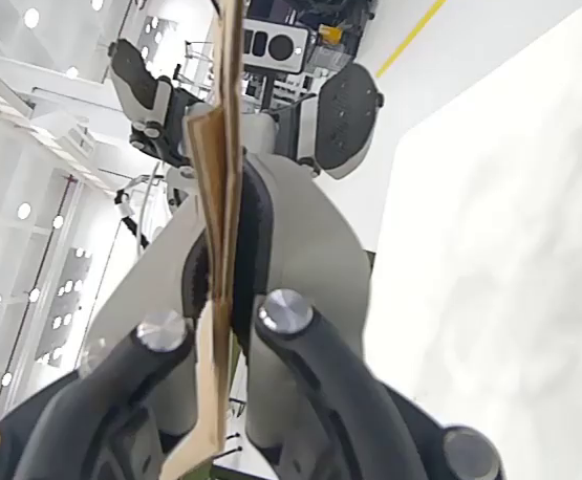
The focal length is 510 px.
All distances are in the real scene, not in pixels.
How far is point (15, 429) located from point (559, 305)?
1.229 ft

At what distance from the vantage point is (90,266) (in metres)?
6.818

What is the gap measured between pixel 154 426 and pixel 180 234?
1.55 inches

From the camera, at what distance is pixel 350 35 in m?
3.673

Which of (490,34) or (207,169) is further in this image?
(490,34)

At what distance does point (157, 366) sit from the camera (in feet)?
0.260

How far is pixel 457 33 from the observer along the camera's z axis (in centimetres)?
202.6

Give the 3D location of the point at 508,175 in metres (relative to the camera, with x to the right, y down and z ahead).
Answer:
(0.196, -0.060, 0.466)

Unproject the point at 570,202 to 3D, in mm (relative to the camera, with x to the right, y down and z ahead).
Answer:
(204, -28, 376)

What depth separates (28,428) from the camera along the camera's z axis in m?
0.073

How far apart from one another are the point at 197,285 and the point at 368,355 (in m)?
0.628

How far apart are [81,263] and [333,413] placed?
7353 millimetres

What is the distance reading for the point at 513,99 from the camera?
48.1 centimetres

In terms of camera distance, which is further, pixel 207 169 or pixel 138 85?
pixel 138 85

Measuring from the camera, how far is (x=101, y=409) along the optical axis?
0.239 ft

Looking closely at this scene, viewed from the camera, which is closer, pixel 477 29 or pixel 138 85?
pixel 138 85

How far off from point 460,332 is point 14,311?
287.52 inches

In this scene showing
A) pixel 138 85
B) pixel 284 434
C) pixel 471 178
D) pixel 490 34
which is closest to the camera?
pixel 284 434

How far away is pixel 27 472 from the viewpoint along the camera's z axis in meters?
0.063

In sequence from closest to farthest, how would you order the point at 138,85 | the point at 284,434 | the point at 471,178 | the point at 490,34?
the point at 284,434 < the point at 138,85 < the point at 471,178 < the point at 490,34

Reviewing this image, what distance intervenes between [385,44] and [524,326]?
2.985m

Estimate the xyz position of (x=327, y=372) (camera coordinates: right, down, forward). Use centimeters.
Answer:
(0.5, 2.0, 7.8)

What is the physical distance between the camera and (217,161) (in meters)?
0.093
